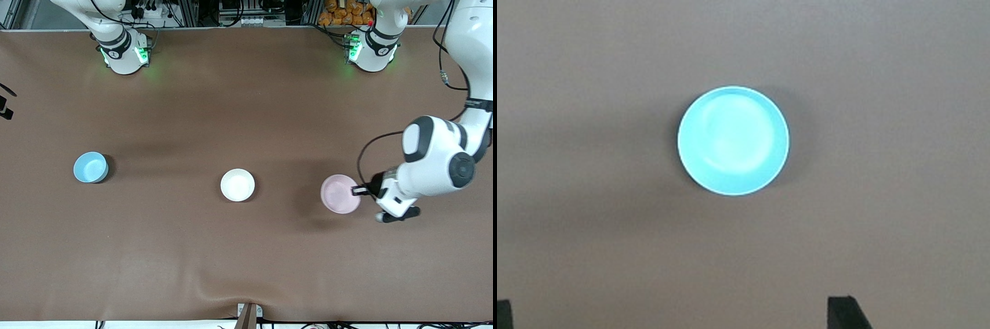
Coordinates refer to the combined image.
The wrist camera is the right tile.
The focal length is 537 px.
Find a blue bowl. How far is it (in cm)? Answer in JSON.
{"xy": [733, 140], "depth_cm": 61.5}
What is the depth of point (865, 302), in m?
0.64
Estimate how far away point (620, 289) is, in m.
0.66
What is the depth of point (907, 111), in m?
0.61
